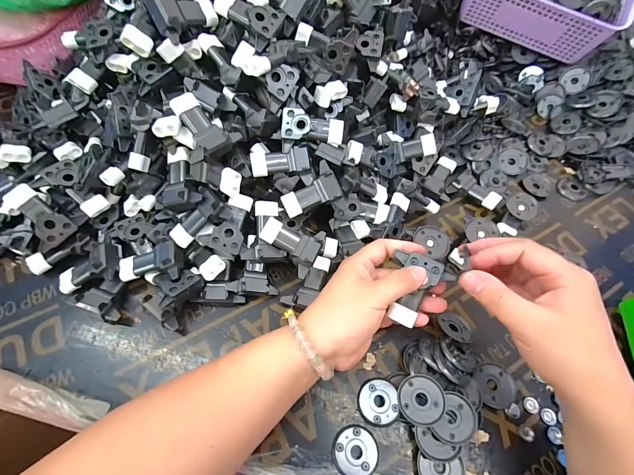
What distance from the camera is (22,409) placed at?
0.284 meters

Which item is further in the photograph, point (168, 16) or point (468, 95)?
point (468, 95)

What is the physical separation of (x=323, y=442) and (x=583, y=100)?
2.086 ft

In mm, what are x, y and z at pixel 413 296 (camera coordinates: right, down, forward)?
(90, 55, 291)

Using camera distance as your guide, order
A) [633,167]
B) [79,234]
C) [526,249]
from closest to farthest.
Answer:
[526,249] → [79,234] → [633,167]

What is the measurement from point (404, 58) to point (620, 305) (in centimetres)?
41.7

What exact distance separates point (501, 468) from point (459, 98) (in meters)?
0.434

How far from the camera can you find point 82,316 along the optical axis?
0.326 m

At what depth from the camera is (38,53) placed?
43.8 centimetres

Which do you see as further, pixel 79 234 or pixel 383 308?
pixel 79 234

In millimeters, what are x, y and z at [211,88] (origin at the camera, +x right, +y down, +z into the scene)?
(-111, -158, 330)

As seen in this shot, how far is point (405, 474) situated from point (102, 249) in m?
0.369

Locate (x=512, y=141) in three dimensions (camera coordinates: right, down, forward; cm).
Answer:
(29.8, -14.7, 47.7)

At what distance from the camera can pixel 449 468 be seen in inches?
11.22

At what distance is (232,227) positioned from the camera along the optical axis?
1.092ft

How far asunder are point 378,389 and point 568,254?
27.8cm

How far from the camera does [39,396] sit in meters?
0.288

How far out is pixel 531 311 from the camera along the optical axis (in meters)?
0.226

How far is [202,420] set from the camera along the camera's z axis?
23.2 centimetres

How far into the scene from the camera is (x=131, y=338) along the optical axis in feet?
1.065

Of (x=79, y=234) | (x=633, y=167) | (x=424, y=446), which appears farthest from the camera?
(x=633, y=167)

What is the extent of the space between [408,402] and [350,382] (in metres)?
0.058

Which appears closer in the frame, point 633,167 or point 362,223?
point 362,223
